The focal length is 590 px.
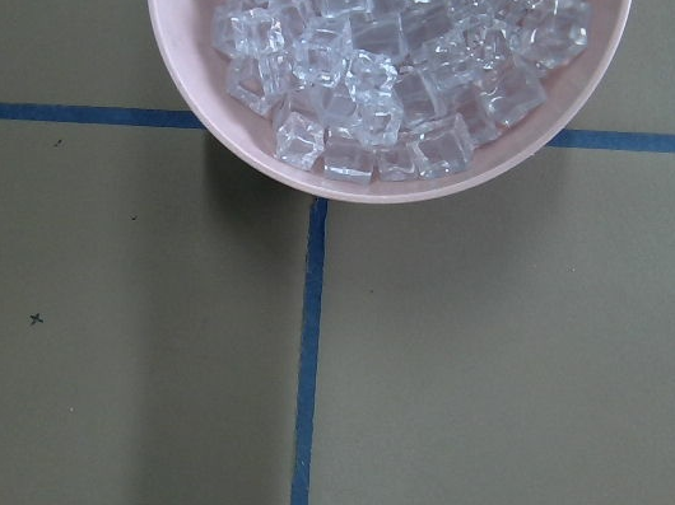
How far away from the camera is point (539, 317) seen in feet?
1.123

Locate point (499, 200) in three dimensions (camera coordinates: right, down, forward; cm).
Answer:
(9.4, -3.0, 34.1)

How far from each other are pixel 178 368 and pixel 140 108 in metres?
0.158

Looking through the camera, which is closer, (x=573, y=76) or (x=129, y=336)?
(x=573, y=76)

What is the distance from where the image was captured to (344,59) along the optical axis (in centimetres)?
27.8

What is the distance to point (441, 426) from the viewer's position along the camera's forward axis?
1.135ft

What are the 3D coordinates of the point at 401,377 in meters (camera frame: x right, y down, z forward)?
(0.037, 0.073, 0.346)

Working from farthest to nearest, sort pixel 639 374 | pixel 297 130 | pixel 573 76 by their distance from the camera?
1. pixel 639 374
2. pixel 297 130
3. pixel 573 76

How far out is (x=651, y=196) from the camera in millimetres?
338

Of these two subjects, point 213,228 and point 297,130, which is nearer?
point 297,130

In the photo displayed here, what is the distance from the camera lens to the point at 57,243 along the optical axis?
13.95 inches

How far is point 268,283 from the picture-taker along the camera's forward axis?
349 millimetres

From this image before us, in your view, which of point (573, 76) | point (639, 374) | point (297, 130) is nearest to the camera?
point (573, 76)

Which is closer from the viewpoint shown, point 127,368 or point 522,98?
point 522,98

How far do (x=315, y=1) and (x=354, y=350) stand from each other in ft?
0.629

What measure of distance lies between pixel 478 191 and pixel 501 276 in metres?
0.051

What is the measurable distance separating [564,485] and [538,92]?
223mm

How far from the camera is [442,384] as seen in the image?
0.345 m

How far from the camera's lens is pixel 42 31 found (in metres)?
0.352

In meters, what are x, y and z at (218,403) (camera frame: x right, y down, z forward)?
(-0.071, 0.090, 0.352)

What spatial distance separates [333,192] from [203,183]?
12.1 centimetres

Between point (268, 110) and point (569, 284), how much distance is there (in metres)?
0.196

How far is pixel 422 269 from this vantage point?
34.4 centimetres
